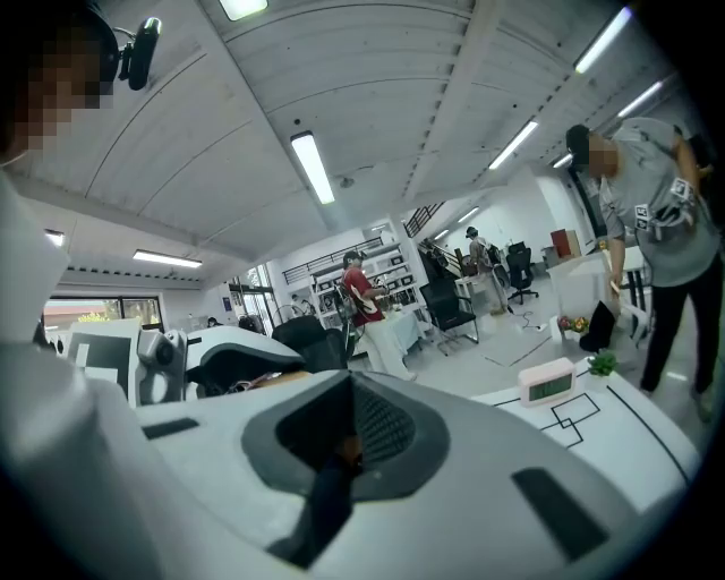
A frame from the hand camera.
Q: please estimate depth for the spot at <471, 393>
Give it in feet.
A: 4.1 ft
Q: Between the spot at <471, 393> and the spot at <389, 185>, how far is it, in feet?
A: 10.9 ft
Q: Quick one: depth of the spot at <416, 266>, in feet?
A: 11.2 ft
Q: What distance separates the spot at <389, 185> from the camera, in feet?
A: 9.4 ft
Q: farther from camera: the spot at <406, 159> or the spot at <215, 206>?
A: the spot at <406, 159>
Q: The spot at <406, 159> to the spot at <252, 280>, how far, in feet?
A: 13.8 ft
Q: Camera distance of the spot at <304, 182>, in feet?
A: 6.6 ft
